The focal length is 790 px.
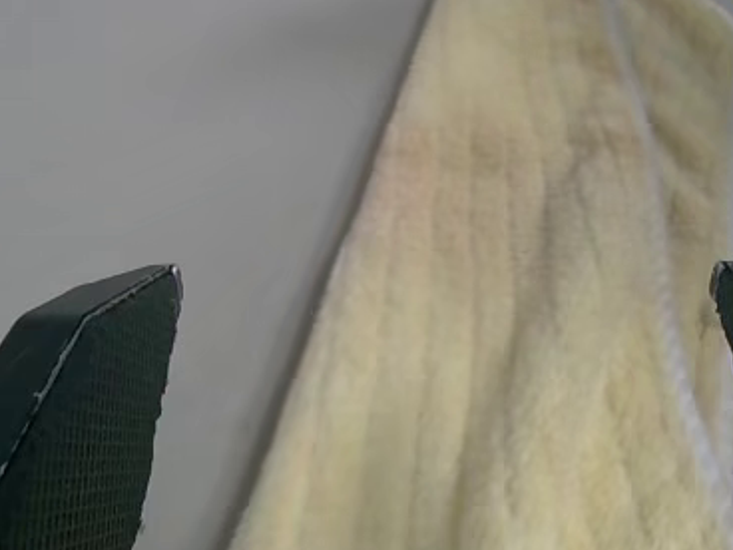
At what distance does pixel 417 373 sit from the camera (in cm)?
19.6

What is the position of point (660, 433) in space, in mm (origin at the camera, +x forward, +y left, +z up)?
(192, -71, -38)

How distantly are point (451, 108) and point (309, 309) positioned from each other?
0.342ft

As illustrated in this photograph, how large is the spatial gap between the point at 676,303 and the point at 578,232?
35 millimetres

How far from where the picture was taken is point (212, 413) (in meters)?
0.199

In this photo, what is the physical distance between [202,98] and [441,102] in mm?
92

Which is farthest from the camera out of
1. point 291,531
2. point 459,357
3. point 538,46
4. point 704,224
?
point 538,46

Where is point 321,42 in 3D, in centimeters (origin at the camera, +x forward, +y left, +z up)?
(33.7, 1.9, 10.1)

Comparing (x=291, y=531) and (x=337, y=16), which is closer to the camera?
(x=291, y=531)

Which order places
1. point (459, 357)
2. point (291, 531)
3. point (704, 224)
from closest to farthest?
point (291, 531) < point (459, 357) < point (704, 224)

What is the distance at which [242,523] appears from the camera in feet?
0.557

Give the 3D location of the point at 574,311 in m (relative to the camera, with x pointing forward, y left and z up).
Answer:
(0.213, -0.056, -0.010)

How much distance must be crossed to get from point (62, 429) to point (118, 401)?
0.013 meters

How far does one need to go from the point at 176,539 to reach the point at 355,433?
0.147ft

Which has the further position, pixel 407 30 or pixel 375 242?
pixel 407 30

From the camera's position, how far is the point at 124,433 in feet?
0.274

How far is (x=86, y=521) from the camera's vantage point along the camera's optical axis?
74 mm

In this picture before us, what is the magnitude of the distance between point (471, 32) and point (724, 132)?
109 mm

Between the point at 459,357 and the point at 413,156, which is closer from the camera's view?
the point at 459,357

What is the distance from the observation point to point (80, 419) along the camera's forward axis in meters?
0.073

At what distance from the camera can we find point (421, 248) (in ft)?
0.756

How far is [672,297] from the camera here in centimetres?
22.6

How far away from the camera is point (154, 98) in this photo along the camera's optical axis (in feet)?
0.986
